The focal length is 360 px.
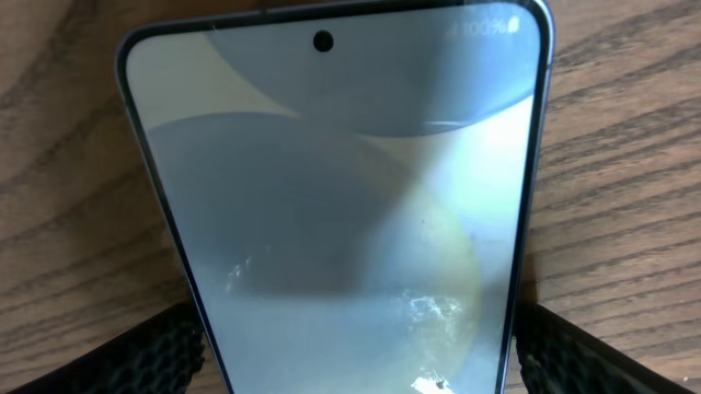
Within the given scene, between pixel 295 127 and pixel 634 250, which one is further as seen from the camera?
pixel 634 250

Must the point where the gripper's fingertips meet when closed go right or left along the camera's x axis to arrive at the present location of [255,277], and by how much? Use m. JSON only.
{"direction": "left", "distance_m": 0.021}

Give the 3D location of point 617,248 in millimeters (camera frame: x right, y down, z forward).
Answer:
(65, 12, 86)

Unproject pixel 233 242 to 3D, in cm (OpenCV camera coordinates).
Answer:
(-2.6, 1.0, 7.7)

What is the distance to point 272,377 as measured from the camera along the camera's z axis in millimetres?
95

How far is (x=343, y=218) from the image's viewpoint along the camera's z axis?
0.241 feet

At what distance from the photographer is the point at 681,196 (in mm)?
79

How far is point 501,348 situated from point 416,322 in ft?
0.08

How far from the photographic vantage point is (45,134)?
0.08 meters

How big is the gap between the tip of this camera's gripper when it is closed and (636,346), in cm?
8.2

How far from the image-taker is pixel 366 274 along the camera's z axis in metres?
0.08

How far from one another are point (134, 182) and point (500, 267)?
0.275 feet

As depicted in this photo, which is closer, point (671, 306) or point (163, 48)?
point (163, 48)

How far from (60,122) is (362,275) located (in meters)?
0.07

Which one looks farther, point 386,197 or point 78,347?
point 78,347

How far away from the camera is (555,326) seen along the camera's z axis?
7.8 cm

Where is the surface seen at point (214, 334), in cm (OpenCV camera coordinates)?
(-3.5, 3.4, 8.9)

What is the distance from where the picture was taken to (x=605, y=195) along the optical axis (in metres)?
0.08

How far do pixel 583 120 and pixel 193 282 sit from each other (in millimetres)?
92

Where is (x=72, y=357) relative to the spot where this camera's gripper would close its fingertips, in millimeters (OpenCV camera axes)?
(-83, 14, 10)

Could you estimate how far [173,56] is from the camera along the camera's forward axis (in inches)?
2.42

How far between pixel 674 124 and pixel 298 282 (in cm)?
8.6

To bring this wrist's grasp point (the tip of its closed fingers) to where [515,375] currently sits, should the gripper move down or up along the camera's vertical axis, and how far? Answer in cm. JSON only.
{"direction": "down", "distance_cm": 1.7}

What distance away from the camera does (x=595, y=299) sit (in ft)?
0.30

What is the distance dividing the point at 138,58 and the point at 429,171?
0.06 m
